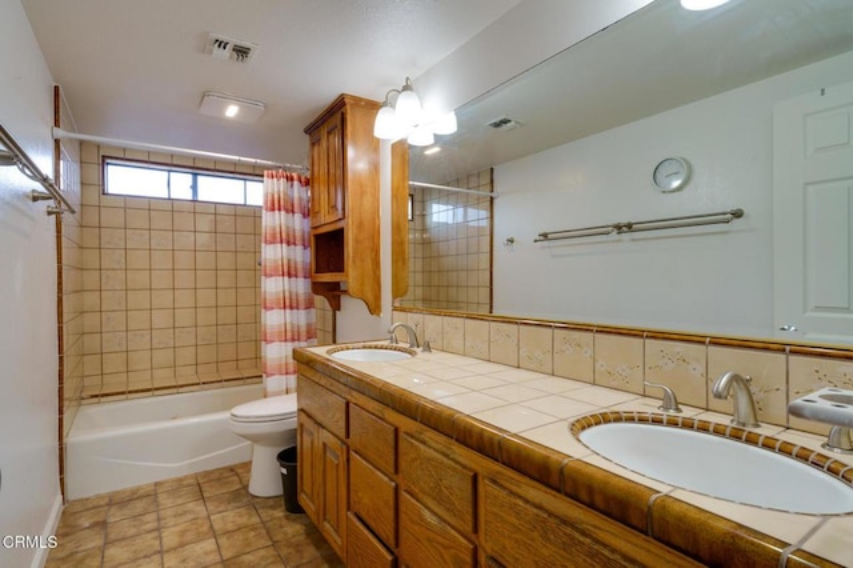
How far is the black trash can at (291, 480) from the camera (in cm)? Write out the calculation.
Edges: (286, 448), (293, 514)
Real span: about 34.1 cm
Span in the image = sqrt((293 - 286)^2 + (514 - 448)^2) = 66 px
Focal length: about 410 px
Distance from the camera = focal length * real span / span in the image = 410 * 34.1 / 66 = 211.8 cm
